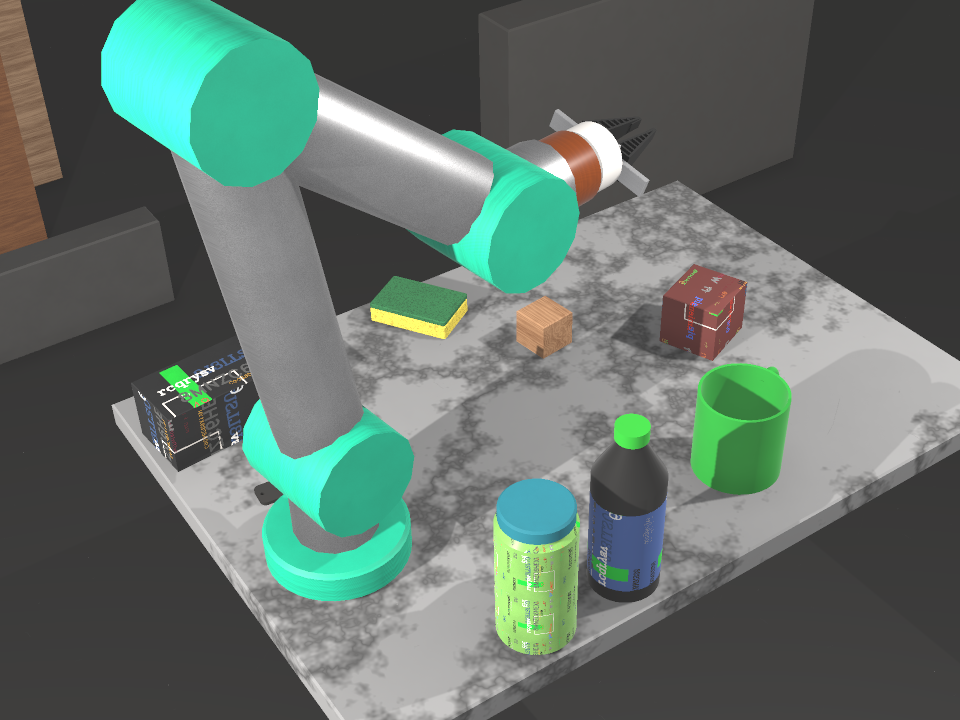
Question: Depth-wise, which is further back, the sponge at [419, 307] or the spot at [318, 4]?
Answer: The spot at [318, 4]

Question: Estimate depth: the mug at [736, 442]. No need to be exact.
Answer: 129 centimetres

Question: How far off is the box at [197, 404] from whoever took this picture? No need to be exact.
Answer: 135 centimetres

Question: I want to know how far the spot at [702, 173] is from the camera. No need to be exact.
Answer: 339 centimetres

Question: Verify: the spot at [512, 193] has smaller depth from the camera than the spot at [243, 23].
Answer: No

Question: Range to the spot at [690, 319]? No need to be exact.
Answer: 148 centimetres

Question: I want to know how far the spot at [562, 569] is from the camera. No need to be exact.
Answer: 112 centimetres

